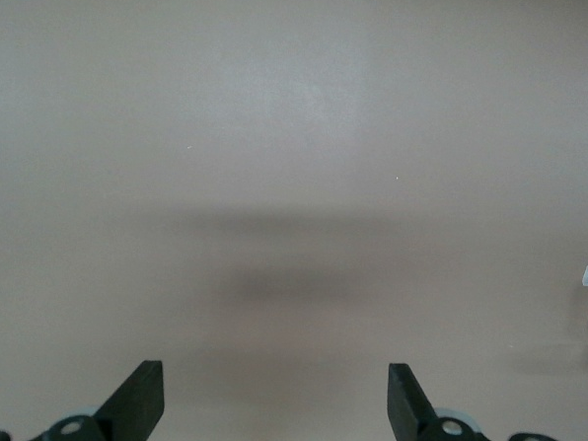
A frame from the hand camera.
Q: I'd like the distance from the camera to point x=63, y=424. Give it in inches.
A: around 4.1 inches
Q: depth of point x=536, y=348
Give it in inches.
A: around 22.0 inches
Q: Camera-to-point x=319, y=183 range? Give it in inches.
A: around 20.0 inches
Q: How far off is point x=515, y=370 from whoever took this picture? Give it in inches.
A: around 22.3 inches
Q: Tell me the distance from the viewpoint to point x=232, y=413. Give it in inches.
A: around 22.7 inches
